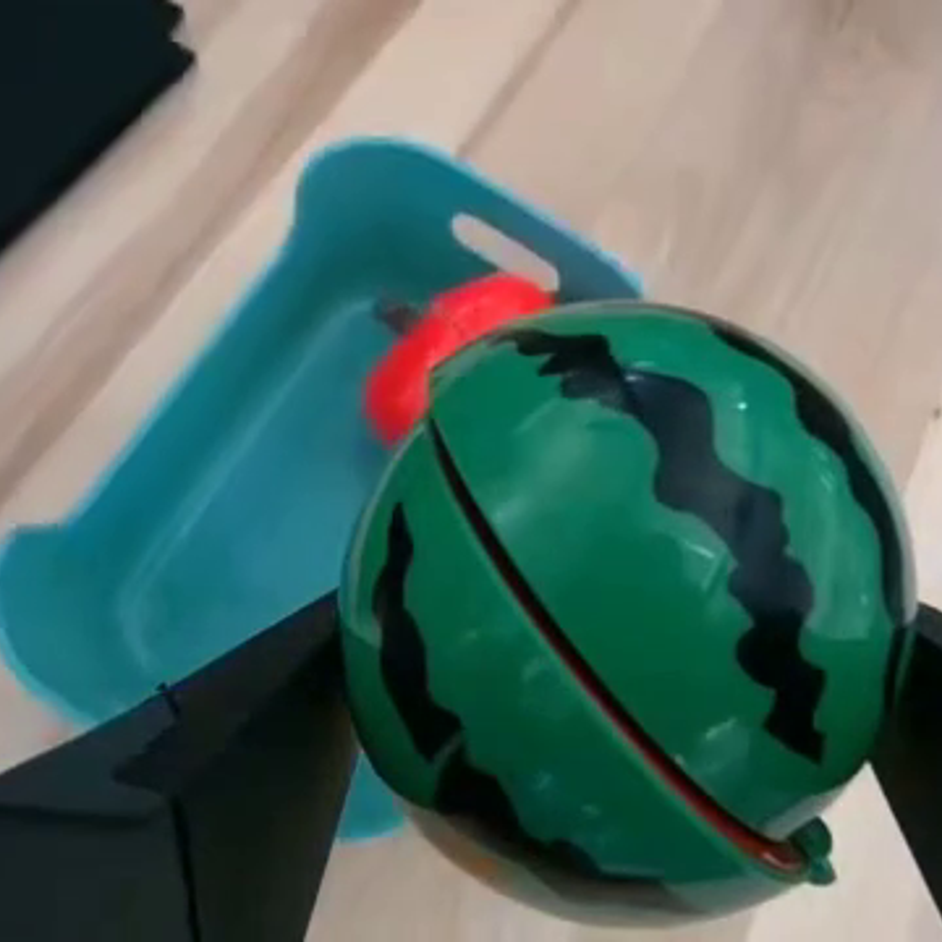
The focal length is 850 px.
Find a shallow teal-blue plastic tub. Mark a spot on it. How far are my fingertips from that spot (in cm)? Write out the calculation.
Where the fingertips would meet: pixel (603, 618), depth: about 10.9 cm
Shallow teal-blue plastic tub: pixel (194, 550), depth: about 22.7 cm
Ahead = object depth - fingertip depth = 22.7 - 10.9 = 11.8 cm
Right of the fingertips: about -9.9 cm
Down from the fingertips: about 0.2 cm
Straight-line distance = sqrt(ahead^2 + right^2 + down^2) = sqrt(11.8^2 + (-9.9)^2 + 0.2^2) = 15.4 cm
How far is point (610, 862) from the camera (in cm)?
7.1
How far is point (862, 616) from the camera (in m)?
0.072
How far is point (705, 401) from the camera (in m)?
0.072
